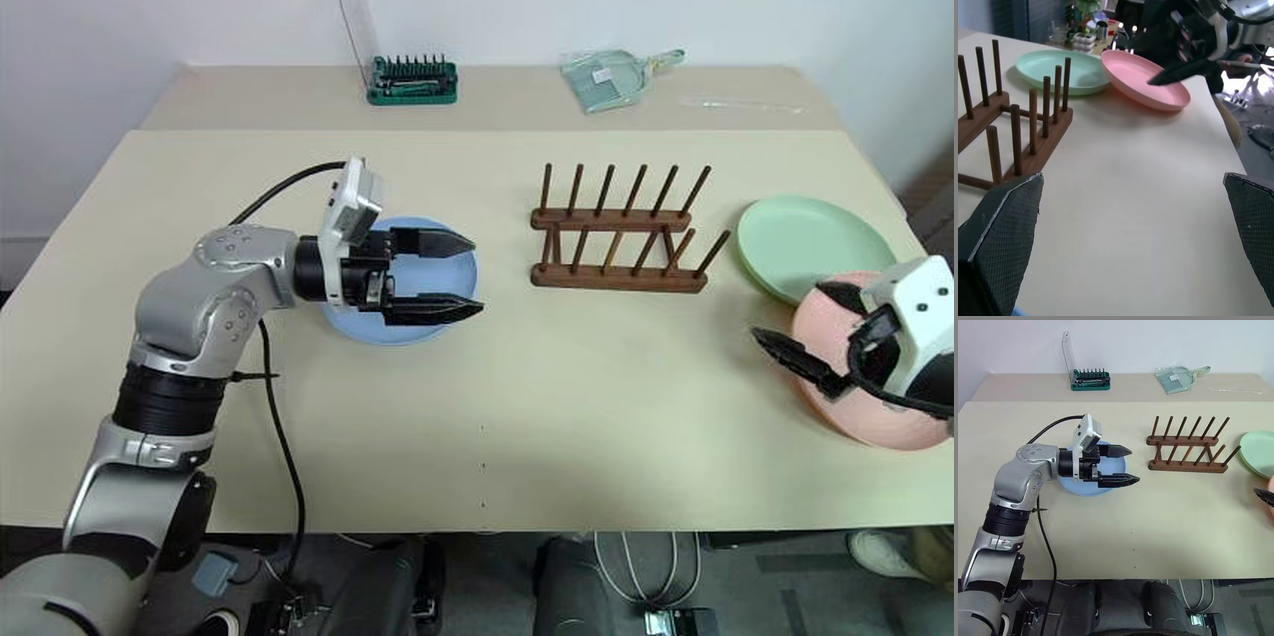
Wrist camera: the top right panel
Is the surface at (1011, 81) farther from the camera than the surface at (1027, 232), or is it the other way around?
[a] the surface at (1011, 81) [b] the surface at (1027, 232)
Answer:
a
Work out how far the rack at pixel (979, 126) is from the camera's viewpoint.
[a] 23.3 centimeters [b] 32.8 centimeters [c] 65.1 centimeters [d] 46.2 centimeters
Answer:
b
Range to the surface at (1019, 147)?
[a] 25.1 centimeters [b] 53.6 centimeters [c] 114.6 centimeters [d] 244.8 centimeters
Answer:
a
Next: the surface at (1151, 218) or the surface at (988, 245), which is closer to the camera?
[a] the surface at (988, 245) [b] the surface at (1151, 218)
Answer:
a
